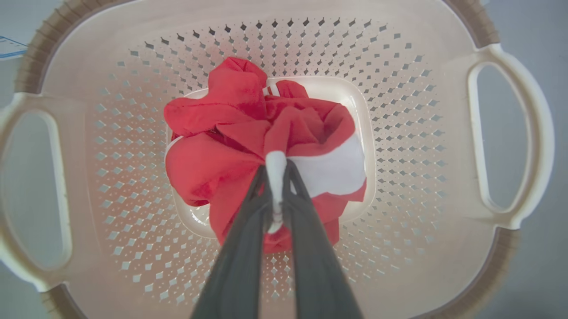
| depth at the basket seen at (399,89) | 23.0 centimetres |
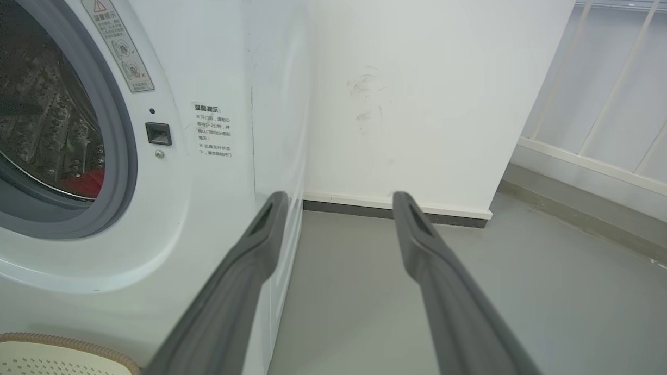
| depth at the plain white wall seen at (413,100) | 82.8 centimetres |
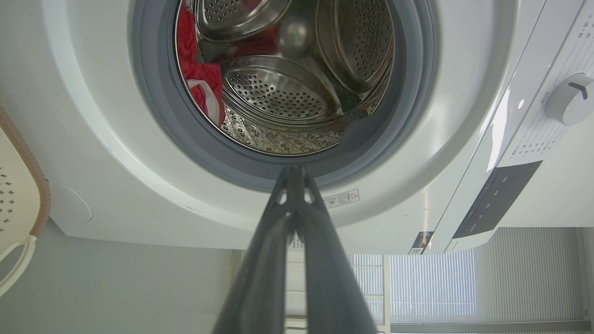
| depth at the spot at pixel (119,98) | 30.2 centimetres |
